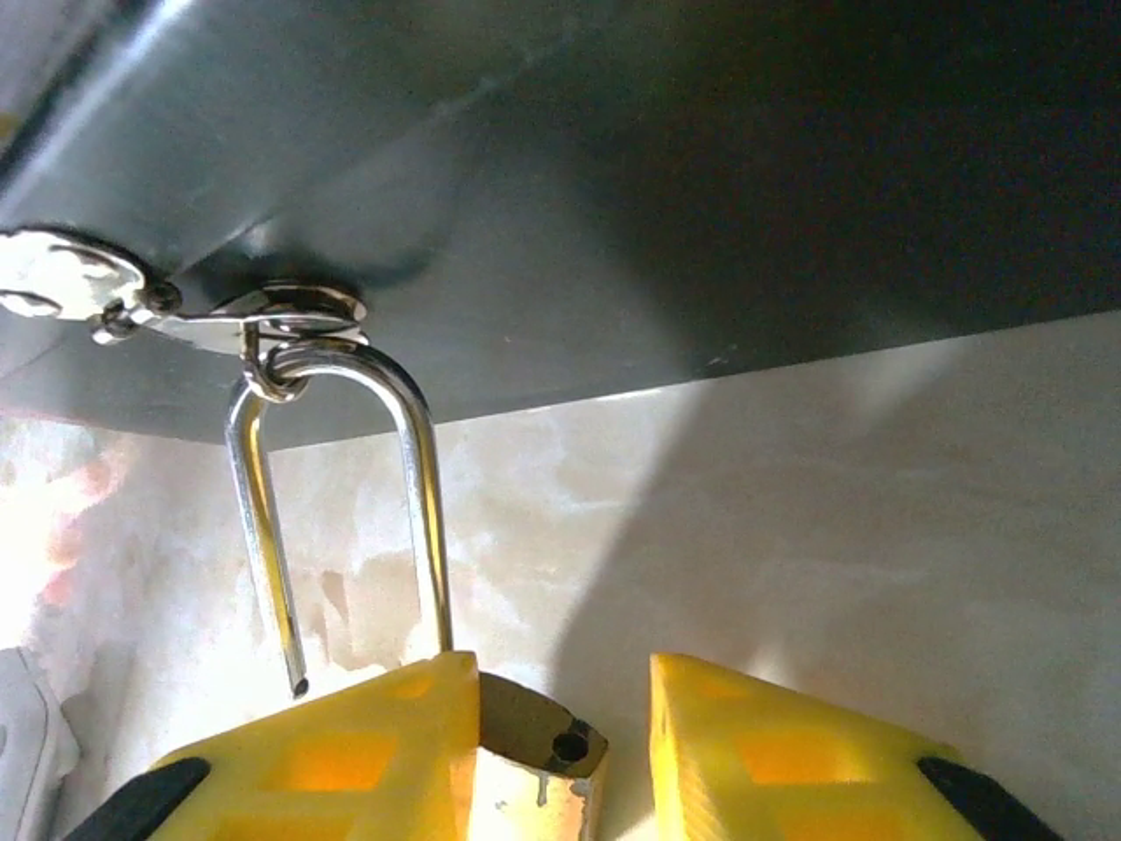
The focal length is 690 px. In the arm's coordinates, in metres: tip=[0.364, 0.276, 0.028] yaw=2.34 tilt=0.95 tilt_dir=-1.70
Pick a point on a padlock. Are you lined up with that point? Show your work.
Padlock: pixel (543, 757)
Where the gripper would land if lowered straight down: (636, 677)
Error right in the image ~ -0.005 m
Error up in the image ~ -0.010 m
Image right, in the arm's axes = (cos(yaw), sin(yaw)) = (cos(2.34), sin(2.34)) = (-0.696, 0.718)
Image up, in the arm's axes = (-sin(yaw), cos(yaw)) = (-0.718, -0.696)
Move = error right * image right + error up * image up = -0.005 * (-0.696, 0.718) + (-0.010) * (-0.718, -0.696) = (0.011, 0.003) m
New position = tip + move = (0.364, 0.276) + (0.011, 0.003) = (0.375, 0.279) m
Distance to move = sqrt(0.011**2 + 0.003**2) = 0.011 m
Lined up (within 0.02 m)? 0.011 < 0.02, so yes
